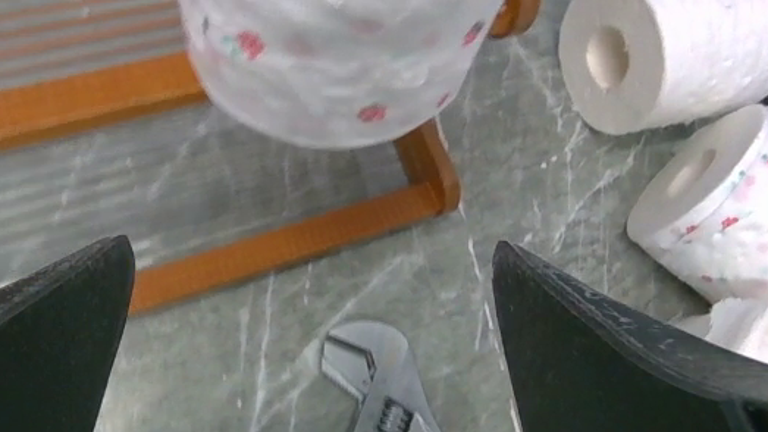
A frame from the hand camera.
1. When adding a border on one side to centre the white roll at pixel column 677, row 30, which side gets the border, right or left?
right
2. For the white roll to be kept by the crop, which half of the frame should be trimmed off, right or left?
left
